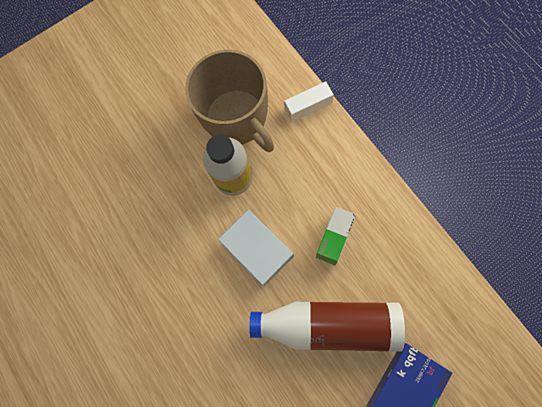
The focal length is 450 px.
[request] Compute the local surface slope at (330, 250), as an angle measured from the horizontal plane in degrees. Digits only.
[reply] 0
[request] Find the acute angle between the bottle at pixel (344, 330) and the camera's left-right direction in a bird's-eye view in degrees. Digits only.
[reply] 1
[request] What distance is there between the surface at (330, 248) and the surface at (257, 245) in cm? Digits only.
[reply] 8.9
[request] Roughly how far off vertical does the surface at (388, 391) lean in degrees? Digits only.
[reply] 90
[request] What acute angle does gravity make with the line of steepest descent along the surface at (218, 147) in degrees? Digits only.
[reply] 90
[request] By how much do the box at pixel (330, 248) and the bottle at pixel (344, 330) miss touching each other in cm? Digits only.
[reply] 4.6
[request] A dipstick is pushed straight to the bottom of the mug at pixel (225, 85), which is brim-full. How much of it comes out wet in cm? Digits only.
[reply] 8.5
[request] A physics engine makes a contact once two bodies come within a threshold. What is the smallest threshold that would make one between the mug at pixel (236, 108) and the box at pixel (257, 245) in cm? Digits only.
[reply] 7.7
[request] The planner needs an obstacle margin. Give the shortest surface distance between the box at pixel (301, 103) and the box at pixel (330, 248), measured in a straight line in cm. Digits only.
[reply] 14.0
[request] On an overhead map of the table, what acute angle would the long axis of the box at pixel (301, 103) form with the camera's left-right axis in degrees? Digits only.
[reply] 26
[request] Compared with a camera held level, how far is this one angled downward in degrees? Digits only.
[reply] 75
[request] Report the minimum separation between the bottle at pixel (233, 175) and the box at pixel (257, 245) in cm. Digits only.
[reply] 3.1
